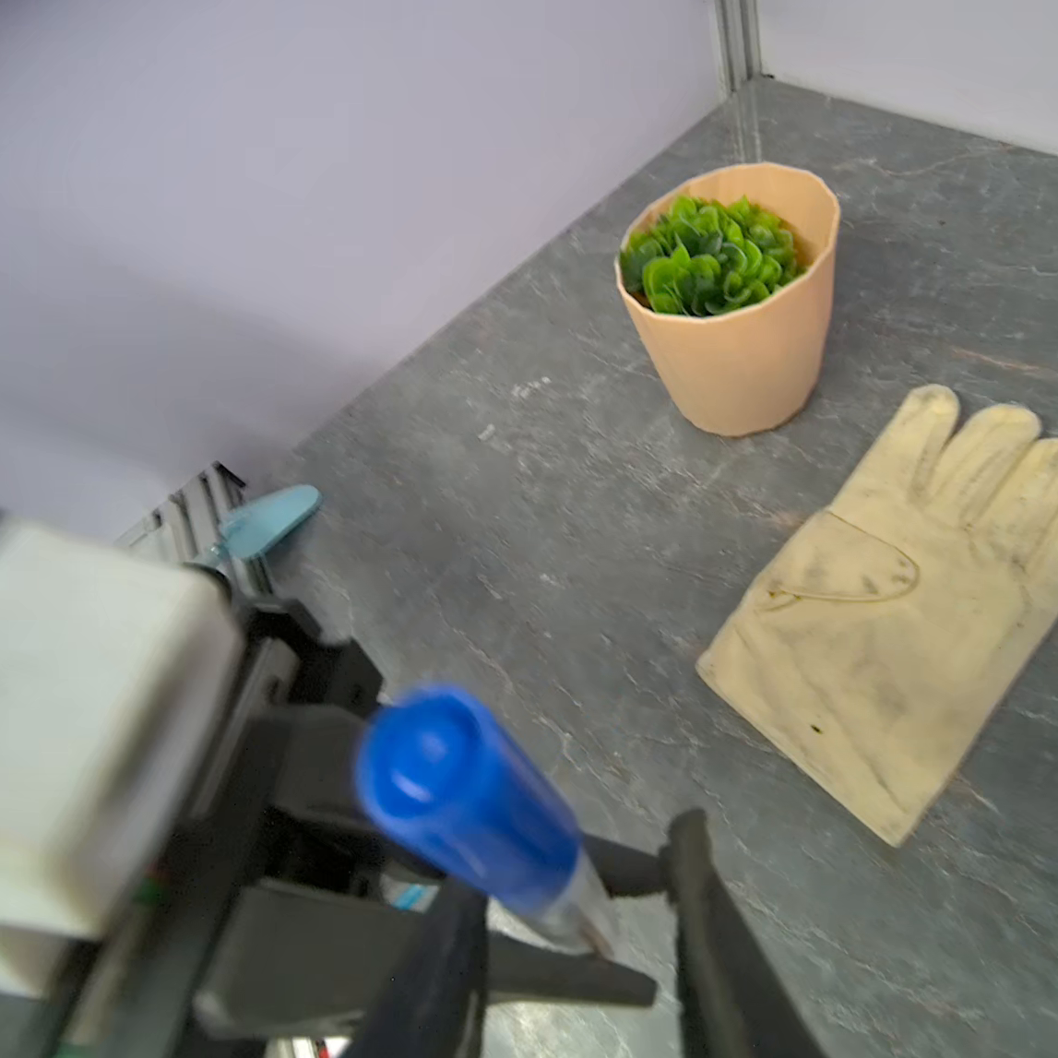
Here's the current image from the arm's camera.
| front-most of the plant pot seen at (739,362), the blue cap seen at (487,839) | blue cap |
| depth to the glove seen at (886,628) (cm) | 35.3 |
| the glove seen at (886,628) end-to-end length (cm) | 23.6 |
